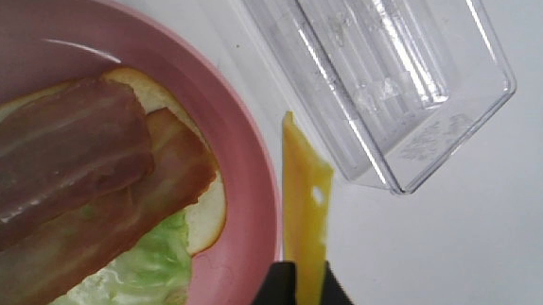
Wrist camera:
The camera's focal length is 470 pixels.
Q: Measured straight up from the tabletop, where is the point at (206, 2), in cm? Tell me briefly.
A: Its height is 0.0cm.
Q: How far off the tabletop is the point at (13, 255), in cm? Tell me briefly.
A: It's 3.5cm up.
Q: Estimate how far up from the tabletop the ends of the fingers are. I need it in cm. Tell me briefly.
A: The drop is 14.3cm.
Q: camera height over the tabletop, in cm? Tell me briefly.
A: The camera is at 24.7cm.
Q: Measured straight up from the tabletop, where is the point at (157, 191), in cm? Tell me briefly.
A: It's 3.6cm up.
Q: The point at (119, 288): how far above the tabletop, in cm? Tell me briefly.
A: Its height is 3.2cm.
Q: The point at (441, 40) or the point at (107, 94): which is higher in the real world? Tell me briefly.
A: It's the point at (107, 94).
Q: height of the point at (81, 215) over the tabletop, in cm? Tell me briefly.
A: It's 3.6cm up.
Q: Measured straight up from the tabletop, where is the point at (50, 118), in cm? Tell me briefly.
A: It's 3.2cm up.
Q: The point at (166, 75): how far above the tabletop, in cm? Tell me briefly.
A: Its height is 1.9cm.
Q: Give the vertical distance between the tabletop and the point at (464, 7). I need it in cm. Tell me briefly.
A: It's 3.6cm up.
